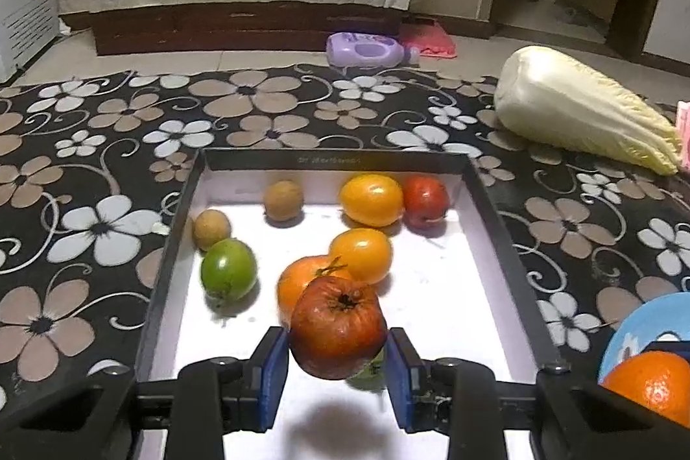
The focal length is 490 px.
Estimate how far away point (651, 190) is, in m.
0.39
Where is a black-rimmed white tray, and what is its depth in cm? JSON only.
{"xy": [500, 261], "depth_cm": 25.3}
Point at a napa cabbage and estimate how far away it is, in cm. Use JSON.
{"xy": [582, 111], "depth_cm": 37.5}
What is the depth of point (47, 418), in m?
0.07
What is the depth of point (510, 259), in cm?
24.3
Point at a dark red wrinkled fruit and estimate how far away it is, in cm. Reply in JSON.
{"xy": [336, 326], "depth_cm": 14.8}
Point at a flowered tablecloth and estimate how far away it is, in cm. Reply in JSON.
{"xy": [14, 222], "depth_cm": 28.5}
